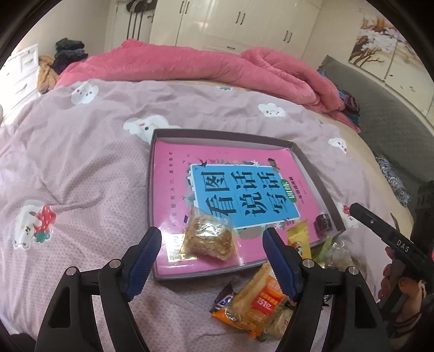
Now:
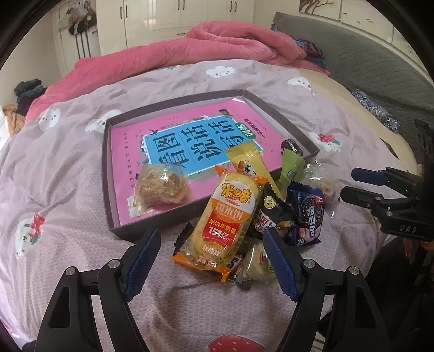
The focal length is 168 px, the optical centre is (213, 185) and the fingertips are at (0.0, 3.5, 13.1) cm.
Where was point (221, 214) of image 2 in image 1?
[271, 289]
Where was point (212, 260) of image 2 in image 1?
[253, 324]
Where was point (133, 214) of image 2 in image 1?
[173, 257]
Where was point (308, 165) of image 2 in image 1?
[334, 244]
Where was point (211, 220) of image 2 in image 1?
[262, 293]
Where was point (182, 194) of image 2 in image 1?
[230, 253]
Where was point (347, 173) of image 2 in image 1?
[358, 251]
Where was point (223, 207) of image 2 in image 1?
[274, 283]
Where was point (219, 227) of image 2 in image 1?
[266, 298]
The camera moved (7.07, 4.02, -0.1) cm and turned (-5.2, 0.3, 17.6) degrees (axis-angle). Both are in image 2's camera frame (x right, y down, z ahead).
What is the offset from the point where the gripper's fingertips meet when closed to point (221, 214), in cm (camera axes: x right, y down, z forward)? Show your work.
Match in image 1: (271, 289)
Lens distortion: too large to triangulate
Estimated depth ≈ 13.5 cm
Right of the camera = (x − centre x) × depth ÷ focal length = (221 − 213) × 13.5 ÷ 168 = 0.6 cm
Down from the camera = (y − centre y) × depth ÷ focal length = (214 − 185) × 13.5 ÷ 168 = 2.3 cm
Offset = (right, down, depth) − fingertips = (0.6, 2.3, 13.5) − (0.0, 3.5, 13.1) = (0.6, -1.2, 0.4) cm
Between the fingers? maybe
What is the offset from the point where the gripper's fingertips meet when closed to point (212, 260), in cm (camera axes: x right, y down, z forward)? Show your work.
Match in image 1: (253, 324)
Lens distortion: too large to triangulate
Estimated depth ≈ 12.2 cm
Right of the camera ≈ -0.1 cm
Down from the camera ≈ 5.8 cm
Offset = (right, down, depth) − fingertips = (-0.1, 5.8, 12.2) − (0.0, 3.5, 13.1) = (-0.1, 2.3, -0.9) cm
Between the fingers? no
